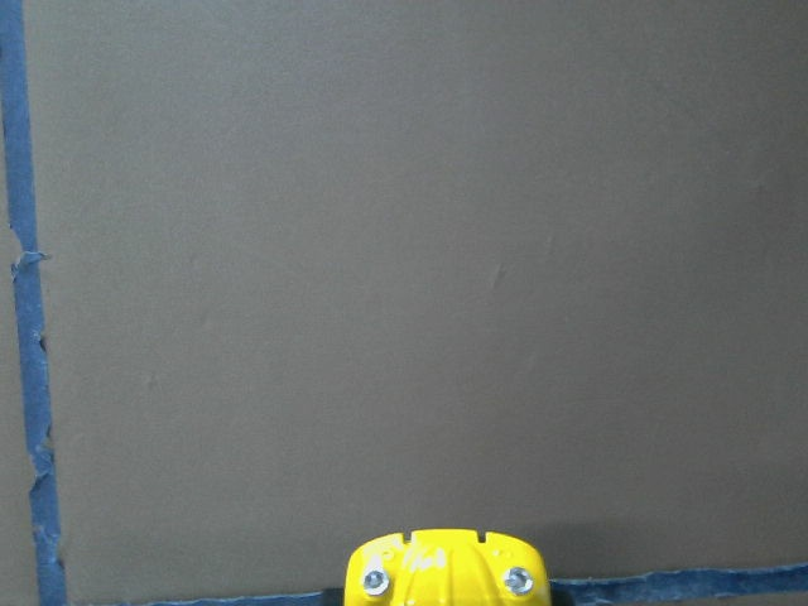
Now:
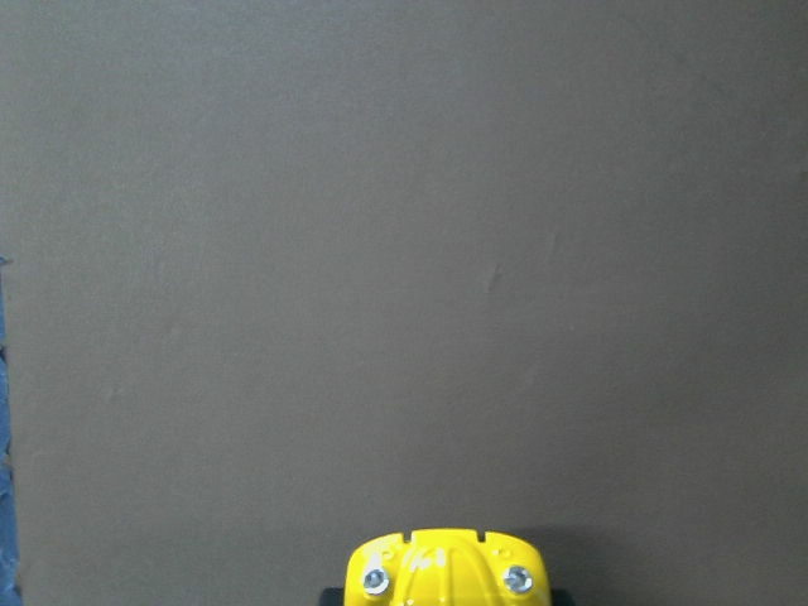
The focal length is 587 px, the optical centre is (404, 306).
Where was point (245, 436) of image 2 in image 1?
[275, 416]
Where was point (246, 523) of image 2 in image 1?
[277, 494]
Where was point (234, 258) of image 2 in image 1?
[263, 255]
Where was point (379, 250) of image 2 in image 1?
[396, 250]
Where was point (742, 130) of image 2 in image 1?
[710, 149]
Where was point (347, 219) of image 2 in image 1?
[368, 221]
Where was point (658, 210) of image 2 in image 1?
[639, 217]
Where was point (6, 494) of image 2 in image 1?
[48, 474]
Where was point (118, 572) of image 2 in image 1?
[156, 542]
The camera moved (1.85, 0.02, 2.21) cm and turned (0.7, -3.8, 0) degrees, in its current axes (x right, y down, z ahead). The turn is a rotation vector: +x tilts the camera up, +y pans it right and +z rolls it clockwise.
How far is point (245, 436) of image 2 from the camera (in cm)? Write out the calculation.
Same point in image 1: (275, 416)
Lens distortion: small
Without the rotation = (275, 416) rotated by (-0.7, 3.8, 0) degrees = (315, 422)
Disparity in x = 315 - 245 = 70 px
Pixels from centre = 315 - 404 = -89 px
Depth = (focal length × move right - pixels from centre × move ahead) / disparity = (587 × 1.85 - (-89) × 2.21) / 70 = (1085.95 - (-196.69)) / 70 = 1282.64 / 70 = 18.3 cm
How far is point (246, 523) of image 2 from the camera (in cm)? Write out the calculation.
Same point in image 1: (277, 494)
Lens distortion: small
Without the rotation = (277, 494) rotated by (-0.7, 3.8, 0) degrees = (317, 500)
Disparity in x = 317 - 246 = 71 px
Pixels from centre = 317 - 404 = -87 px
Depth = (focal length × move right - pixels from centre × move ahead) / disparity = (587 × 1.85 - (-87) × 2.21) / 71 = (1085.95 - (-192.27)) / 71 = 1278.22 / 71 = 18.0 cm
